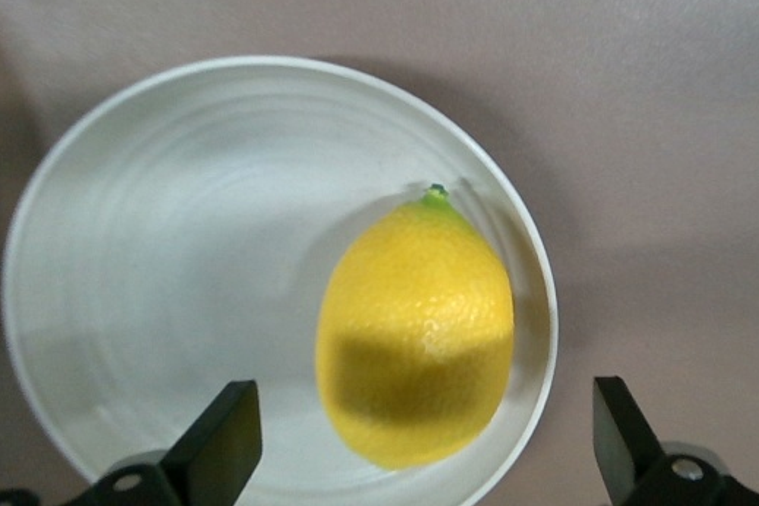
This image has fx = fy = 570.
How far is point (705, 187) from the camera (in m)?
0.226
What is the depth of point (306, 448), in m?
0.244
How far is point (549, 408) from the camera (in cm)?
24.9
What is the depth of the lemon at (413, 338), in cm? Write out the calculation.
Physical size ≈ 7.3 cm
Edges: (323, 406), (505, 270)
Size in the image = √((505 - 323)² + (406 - 270)²) = 227 px
Depth = focal length × physical size / size in the image = 570 × 7.3 / 227 = 18.3 cm
